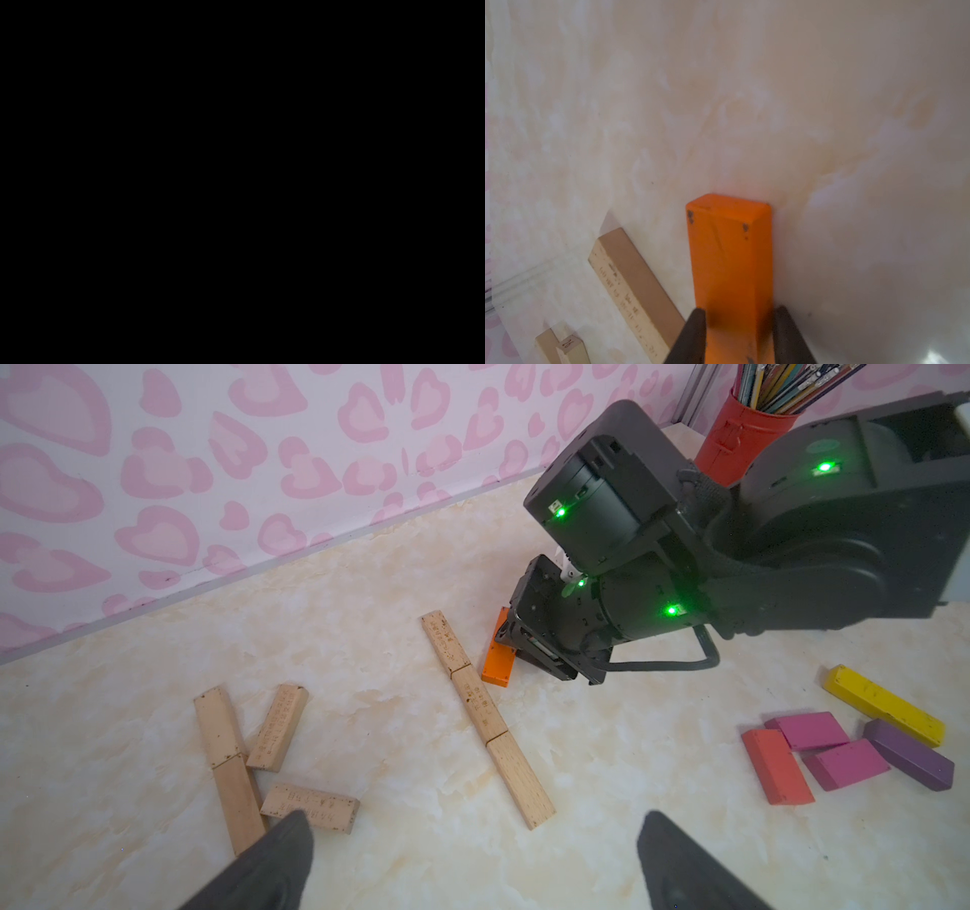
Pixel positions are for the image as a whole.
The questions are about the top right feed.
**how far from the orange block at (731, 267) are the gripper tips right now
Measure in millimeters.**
Roughly 27 millimeters.

